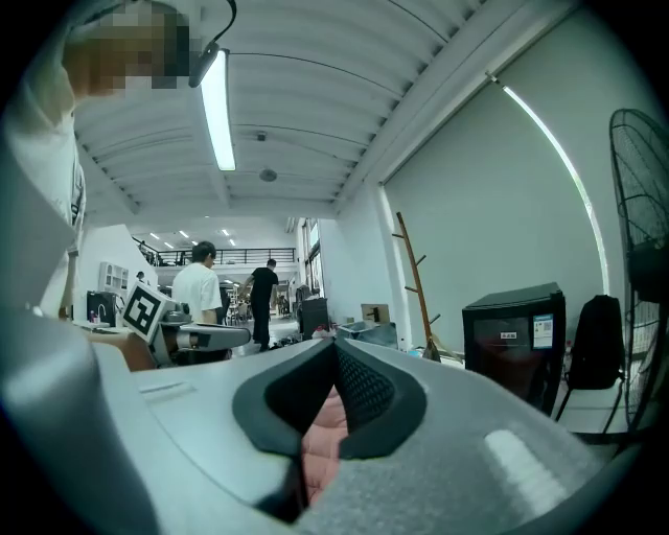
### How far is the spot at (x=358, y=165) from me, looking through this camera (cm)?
I'd say 195.4 centimeters.

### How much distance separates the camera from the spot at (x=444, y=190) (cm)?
Roughly 115.4 centimeters.

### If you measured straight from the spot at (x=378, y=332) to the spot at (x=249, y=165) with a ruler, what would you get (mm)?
The distance is about 2484 millimeters.

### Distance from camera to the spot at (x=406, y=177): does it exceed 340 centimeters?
No.

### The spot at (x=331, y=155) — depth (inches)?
Roughly 70.2 inches from the viewpoint.

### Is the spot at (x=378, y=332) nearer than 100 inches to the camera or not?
Yes.

